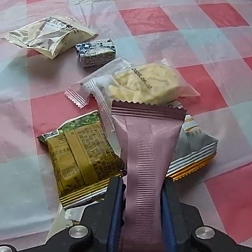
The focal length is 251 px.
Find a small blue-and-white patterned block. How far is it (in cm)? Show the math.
Pixel: (96, 52)
Endpoints: (78, 56), (115, 50)
Size in pixels = √((115 − 78)² + (56 − 50)²) = 37 px
Actual size ≈ 3.5 cm
Depth = focal length × actual size ÷ size in pixels = 251 × 3.5 ÷ 37 = 23.7 cm
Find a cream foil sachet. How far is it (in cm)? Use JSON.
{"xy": [46, 38], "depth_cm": 22.0}
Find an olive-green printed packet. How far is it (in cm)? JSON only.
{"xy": [83, 160], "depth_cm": 15.7}
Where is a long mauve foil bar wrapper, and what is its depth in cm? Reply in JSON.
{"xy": [146, 160], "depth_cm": 11.0}
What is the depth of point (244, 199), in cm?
17.2
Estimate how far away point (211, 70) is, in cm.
24.2
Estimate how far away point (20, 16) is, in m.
0.267
